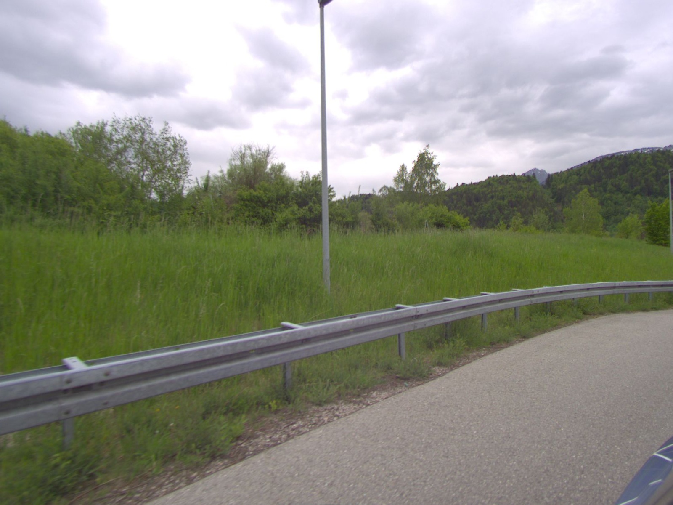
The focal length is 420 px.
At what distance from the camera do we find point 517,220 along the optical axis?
1821 inches

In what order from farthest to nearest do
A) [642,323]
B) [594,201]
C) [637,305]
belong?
[594,201] → [637,305] → [642,323]

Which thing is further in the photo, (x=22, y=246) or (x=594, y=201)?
(x=594, y=201)

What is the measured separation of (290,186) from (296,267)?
365 inches

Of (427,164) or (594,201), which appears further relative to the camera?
(594,201)

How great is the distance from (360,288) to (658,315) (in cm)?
714

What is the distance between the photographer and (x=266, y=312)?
6.61 metres

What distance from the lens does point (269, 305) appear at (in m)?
6.89

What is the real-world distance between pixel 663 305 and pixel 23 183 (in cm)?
1667

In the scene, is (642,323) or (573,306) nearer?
(642,323)

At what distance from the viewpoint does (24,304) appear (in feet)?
14.6

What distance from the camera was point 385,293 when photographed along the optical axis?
28.1ft

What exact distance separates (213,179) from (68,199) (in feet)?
26.7

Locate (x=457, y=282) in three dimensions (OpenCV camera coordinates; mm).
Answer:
(3106, 741, 10760)

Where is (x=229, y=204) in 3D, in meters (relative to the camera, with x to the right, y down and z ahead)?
(-3.98, -1.70, 15.35)

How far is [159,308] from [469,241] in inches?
472

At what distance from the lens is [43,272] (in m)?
5.71

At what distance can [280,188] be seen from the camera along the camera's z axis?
1613 centimetres

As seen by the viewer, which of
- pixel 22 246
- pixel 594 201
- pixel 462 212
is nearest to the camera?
pixel 22 246

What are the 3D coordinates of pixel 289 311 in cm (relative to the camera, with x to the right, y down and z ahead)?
(-76, 90, 667)

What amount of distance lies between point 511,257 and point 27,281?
1375 centimetres

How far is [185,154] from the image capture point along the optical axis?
1675 centimetres

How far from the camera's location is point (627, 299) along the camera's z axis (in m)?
11.7
